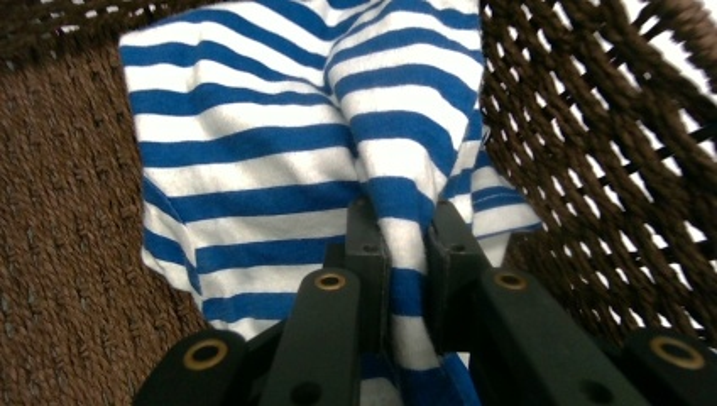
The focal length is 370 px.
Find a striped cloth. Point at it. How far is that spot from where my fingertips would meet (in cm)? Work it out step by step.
Where the fingertips would meet: pixel (390, 227), depth ≈ 11.4 cm
Striped cloth: pixel (305, 98), depth ≈ 12.1 cm
Forward = object depth − fingertip depth = 12.1 − 11.4 = 0.7 cm
Right of the fingertips ≈ -2.7 cm
Down from the fingertips ≈ -4.2 cm
Straight-line distance = √(forward² + right² + down²) = √(0.7² + (-2.7)² + (-4.2)²) = 5.0 cm
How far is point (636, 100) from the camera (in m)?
0.095
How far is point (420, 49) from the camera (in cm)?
9.9
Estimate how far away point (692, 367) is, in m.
0.054
